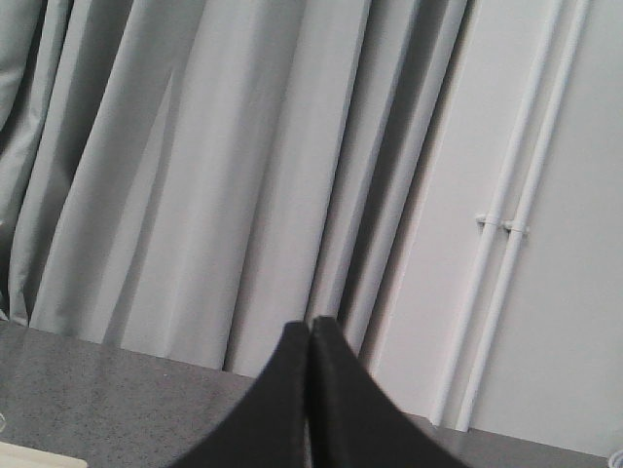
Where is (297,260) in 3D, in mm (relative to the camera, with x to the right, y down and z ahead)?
(-28, 60, 764)

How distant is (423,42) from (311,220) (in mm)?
345

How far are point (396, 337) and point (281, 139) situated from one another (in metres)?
0.377

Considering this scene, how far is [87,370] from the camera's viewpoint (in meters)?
0.625

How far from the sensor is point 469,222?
0.794m

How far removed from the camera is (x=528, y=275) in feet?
2.634

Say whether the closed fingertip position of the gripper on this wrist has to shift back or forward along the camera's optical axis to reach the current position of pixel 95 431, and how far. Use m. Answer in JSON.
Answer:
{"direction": "forward", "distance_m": 0.375}

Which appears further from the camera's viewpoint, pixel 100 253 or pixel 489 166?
pixel 489 166

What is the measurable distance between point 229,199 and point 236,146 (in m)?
0.082

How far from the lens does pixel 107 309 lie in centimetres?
74.5

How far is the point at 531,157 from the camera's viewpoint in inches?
31.11

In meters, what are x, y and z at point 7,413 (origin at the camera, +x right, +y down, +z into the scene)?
(-0.306, 0.189, 0.477)

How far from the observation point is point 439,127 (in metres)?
0.791

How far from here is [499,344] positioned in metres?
0.804

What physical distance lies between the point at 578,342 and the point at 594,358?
0.040 m

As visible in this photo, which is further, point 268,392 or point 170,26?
point 170,26

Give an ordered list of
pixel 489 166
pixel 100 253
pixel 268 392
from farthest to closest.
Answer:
pixel 489 166 > pixel 100 253 > pixel 268 392

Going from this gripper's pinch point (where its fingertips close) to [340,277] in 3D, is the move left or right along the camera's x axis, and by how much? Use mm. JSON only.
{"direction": "right", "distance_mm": 41}

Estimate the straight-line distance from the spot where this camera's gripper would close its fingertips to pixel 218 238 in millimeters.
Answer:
640

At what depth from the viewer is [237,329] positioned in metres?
0.773

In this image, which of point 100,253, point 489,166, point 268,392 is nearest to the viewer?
point 268,392

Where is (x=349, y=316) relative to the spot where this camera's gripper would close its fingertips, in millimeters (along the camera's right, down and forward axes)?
(57, 122, 672)

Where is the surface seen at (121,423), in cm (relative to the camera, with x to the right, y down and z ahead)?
(-21.0, 21.6, 52.1)

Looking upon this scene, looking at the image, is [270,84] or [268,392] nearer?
[268,392]

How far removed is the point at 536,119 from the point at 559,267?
250 mm

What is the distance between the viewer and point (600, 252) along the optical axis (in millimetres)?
814

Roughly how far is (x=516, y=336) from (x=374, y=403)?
0.816 m
